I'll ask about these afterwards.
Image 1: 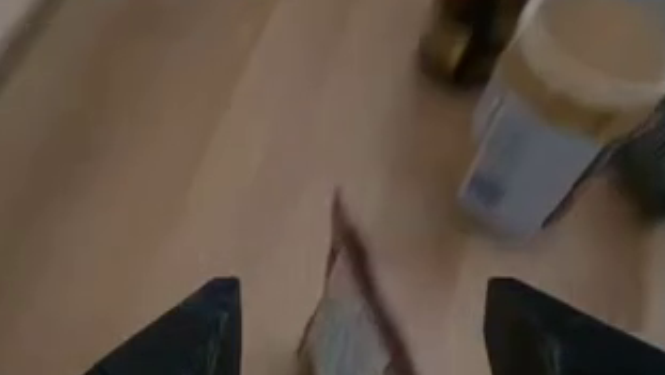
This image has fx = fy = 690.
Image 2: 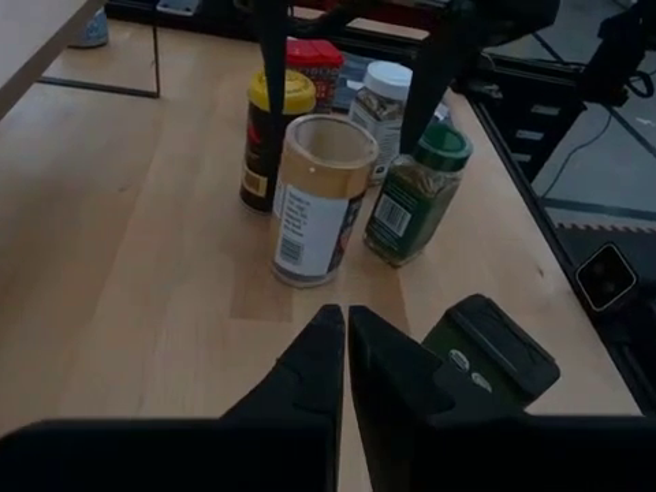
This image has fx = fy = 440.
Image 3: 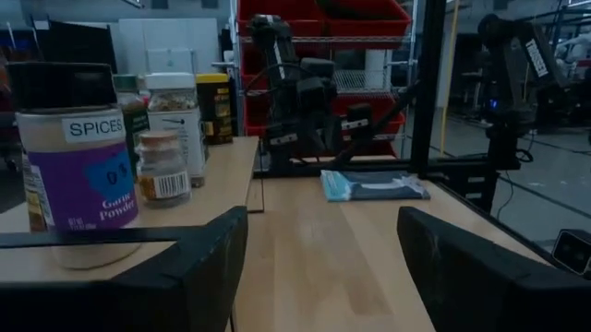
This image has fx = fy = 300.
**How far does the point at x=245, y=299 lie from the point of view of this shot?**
0.347 meters

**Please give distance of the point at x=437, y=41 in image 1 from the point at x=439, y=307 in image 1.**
0.136 meters

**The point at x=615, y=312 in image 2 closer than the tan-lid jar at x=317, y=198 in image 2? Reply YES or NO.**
NO

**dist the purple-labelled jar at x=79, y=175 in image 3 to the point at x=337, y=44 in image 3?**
1.965 meters

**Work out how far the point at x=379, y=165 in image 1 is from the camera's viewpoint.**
0.339 meters

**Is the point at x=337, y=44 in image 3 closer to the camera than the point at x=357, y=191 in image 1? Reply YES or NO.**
NO

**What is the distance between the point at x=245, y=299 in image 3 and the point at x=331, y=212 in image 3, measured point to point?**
0.264 meters

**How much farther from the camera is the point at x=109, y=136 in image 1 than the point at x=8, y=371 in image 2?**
0.090 meters

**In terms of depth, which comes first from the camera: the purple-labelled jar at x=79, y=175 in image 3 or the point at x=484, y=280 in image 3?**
the point at x=484, y=280 in image 3

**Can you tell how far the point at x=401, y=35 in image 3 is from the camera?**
1.845 meters

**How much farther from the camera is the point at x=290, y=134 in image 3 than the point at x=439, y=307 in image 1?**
0.214 meters

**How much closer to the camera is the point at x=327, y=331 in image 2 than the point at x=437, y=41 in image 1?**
0.266 meters

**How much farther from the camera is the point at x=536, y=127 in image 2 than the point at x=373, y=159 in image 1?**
0.394 meters

